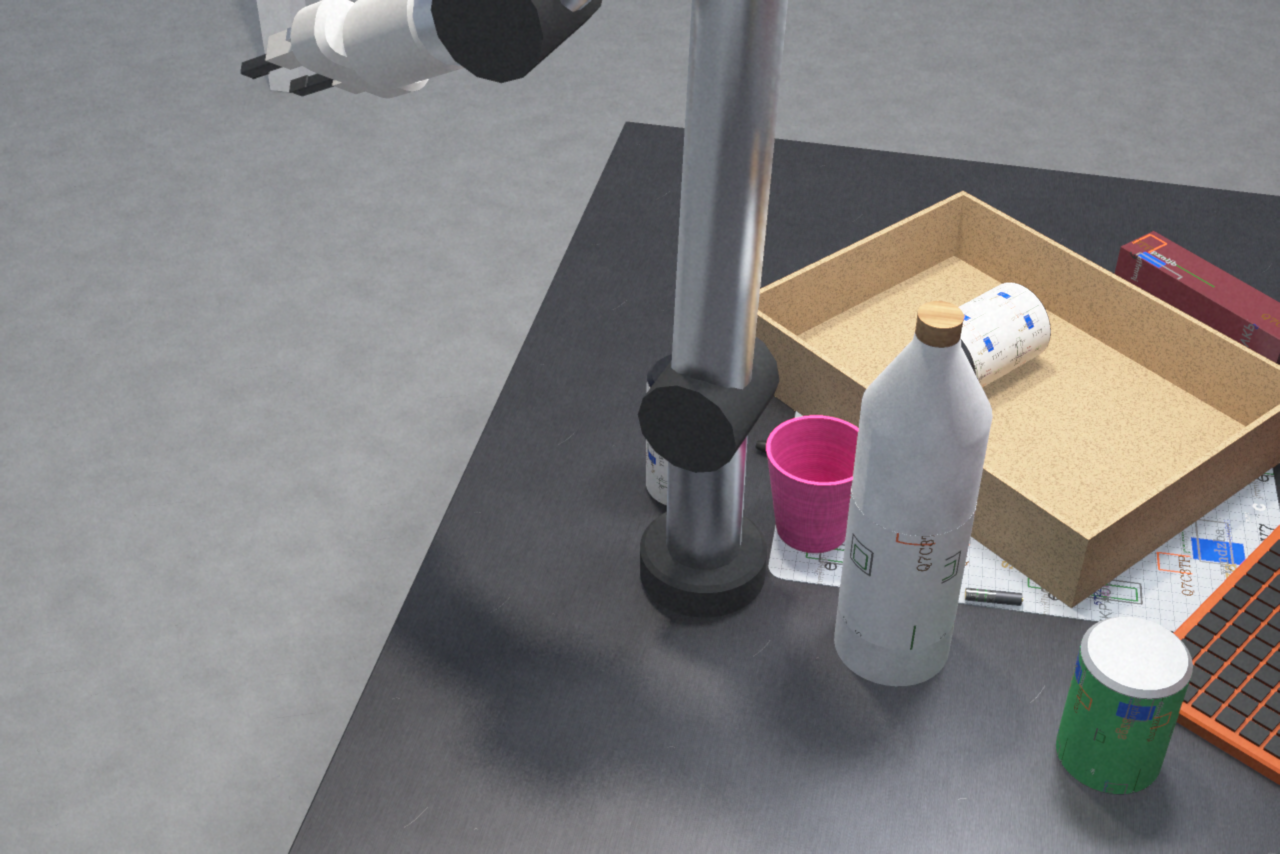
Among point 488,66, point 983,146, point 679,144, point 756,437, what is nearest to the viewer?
point 488,66

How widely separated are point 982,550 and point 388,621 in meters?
1.245

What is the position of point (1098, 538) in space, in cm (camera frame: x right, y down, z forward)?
(35.0, 8.5, 124.6)

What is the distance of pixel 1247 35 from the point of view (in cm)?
384.5

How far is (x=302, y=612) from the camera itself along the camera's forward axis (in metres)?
2.394

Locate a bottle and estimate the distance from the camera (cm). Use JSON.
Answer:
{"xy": [912, 505], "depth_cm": 110.6}

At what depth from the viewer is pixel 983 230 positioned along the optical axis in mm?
1612

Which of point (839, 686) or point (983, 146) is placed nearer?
point (839, 686)

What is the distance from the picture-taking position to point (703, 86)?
1006 mm

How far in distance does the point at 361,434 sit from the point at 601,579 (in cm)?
146.9

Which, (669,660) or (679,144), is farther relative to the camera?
(679,144)

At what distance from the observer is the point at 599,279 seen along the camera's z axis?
1631 mm

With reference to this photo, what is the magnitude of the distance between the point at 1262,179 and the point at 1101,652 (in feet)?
8.297

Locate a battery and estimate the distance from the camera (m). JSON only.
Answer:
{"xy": [993, 596], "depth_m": 1.280}

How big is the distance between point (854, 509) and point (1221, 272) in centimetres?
62.6

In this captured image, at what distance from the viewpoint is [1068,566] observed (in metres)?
1.265

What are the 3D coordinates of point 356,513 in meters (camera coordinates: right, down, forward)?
(-0.445, 0.136, 2.559)

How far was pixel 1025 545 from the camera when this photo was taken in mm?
1296

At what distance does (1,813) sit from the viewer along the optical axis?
2116 mm
